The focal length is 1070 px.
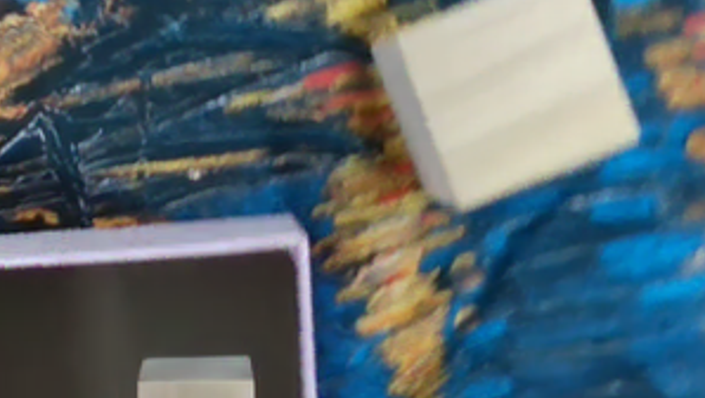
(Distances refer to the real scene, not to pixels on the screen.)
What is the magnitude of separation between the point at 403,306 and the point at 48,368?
134mm

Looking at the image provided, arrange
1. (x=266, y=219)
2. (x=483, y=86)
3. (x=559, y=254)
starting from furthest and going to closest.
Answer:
(x=559, y=254)
(x=266, y=219)
(x=483, y=86)

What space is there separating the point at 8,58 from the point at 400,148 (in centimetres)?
14.9

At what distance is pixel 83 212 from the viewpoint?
0.390 meters

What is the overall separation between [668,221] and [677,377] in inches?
2.33

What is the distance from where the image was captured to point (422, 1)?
40.0 centimetres

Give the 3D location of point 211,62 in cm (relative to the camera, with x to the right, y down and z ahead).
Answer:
(-5.2, -5.0, 39.2)

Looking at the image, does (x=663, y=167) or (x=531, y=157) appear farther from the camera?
(x=663, y=167)

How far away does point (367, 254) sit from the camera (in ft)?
1.321

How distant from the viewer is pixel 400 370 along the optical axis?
40.4 centimetres

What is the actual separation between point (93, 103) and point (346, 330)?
12.6 centimetres

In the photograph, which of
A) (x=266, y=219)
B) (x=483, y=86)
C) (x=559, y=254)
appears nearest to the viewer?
(x=483, y=86)

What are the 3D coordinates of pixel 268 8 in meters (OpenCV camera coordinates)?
(-0.031, -0.070, 0.393)

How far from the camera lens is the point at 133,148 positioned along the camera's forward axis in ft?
1.282

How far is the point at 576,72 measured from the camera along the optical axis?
0.352m

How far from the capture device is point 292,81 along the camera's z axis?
0.395 m

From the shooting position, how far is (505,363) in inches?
16.37

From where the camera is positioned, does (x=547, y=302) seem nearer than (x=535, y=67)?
No

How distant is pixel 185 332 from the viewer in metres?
0.390

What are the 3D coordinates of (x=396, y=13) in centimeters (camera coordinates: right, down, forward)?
(1.6, -6.9, 39.9)

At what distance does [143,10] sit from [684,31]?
0.198 meters

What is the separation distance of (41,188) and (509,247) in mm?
176

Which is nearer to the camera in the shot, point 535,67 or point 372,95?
point 535,67
